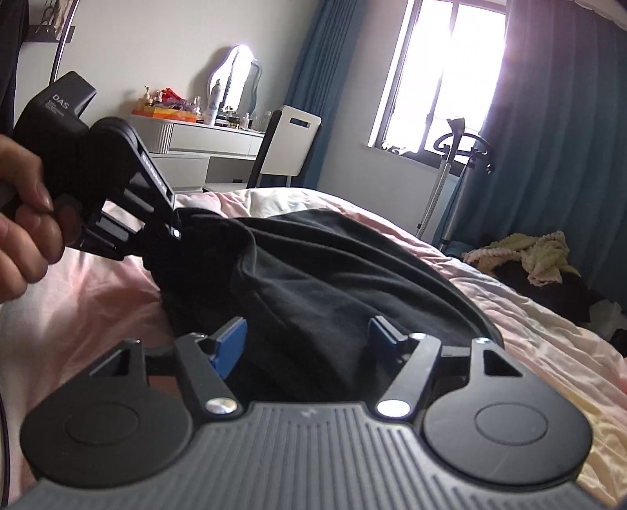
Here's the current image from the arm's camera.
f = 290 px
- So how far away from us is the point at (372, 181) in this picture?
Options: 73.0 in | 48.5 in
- 73.0 in
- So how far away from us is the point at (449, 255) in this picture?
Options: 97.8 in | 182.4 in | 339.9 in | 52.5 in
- 52.5 in
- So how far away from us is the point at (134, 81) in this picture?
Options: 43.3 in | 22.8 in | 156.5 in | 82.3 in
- 43.3 in
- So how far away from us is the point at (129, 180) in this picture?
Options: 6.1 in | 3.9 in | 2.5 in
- 6.1 in
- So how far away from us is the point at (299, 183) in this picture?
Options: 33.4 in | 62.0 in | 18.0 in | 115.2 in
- 62.0 in
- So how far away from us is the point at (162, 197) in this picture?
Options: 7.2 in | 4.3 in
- 7.2 in
